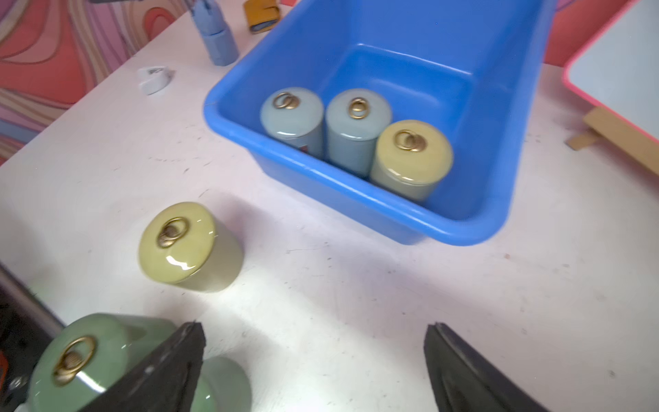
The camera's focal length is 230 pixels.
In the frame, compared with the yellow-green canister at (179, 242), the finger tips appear lower.
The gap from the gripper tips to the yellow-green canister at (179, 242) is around 182 millimeters.
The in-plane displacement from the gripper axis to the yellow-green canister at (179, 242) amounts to 133 millimeters to the left and 39 millimeters down.
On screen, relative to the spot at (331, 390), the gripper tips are higher.
